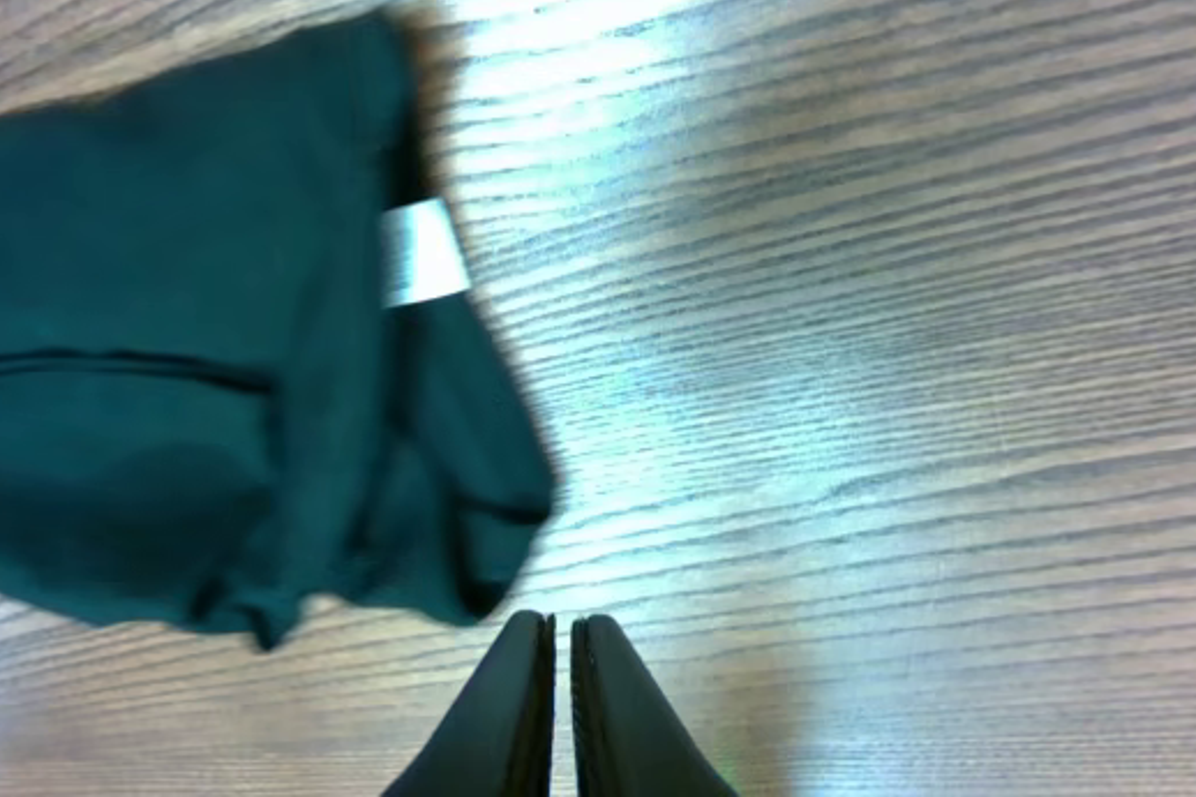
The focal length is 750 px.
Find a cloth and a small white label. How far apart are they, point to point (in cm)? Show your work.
Cloth: at (158, 437), depth ≈ 24.5 cm
Small white label: at (423, 255), depth ≈ 20.6 cm
Offset across the image ≈ 10.8 cm
Depth offset = 24.5 − 20.6 = 3.9 cm
Total distance = √(offset across the image² + depth offset²) = √(10.8² + 3.9²) = 11.5 cm
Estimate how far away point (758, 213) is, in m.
0.186
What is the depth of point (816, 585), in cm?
23.9
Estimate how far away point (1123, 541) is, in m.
0.212
